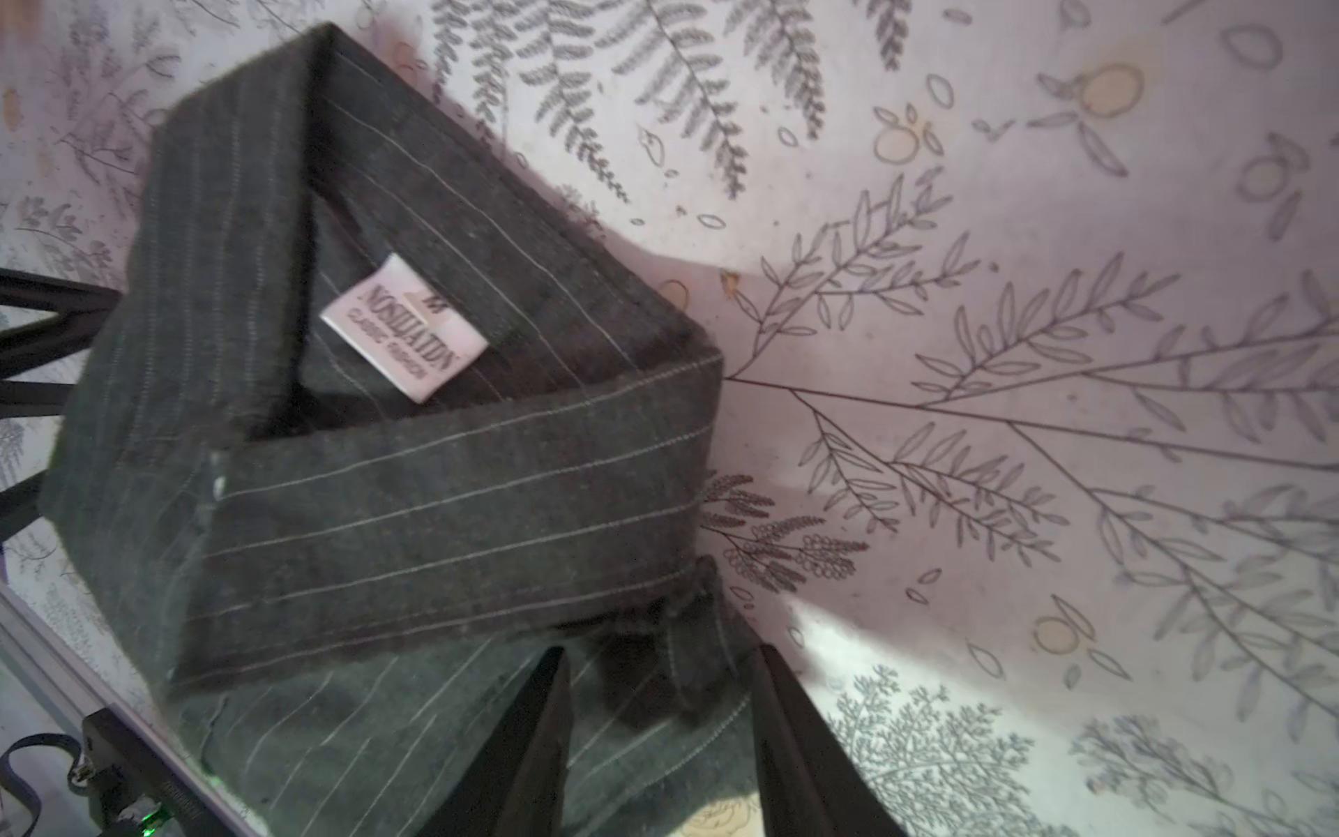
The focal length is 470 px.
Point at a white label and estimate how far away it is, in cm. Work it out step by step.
Position in the image: (392, 318)
Edge pixels: (357, 284), (455, 376)
Apparent size = sqrt((455 - 357)**2 + (376 - 284)**2) = 134 px
True size ~ 3.0 cm
Depth = focal length * true size / apparent size = 470 * 3.0 / 134 = 10.5 cm
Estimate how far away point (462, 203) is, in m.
0.120
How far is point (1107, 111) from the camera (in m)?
0.083
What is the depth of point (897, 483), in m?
0.105
